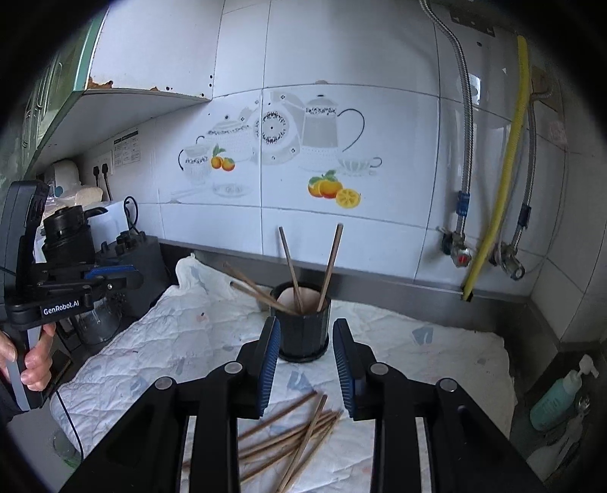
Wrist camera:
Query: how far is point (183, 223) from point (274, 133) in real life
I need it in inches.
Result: 13.3 in
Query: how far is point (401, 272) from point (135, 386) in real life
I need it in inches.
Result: 21.9 in
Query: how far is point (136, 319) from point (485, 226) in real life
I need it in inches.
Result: 31.2 in
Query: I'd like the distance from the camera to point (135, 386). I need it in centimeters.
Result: 28.5 cm
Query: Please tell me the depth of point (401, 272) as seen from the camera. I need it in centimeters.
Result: 44.5 cm
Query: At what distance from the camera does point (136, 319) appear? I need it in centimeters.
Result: 44.5 cm
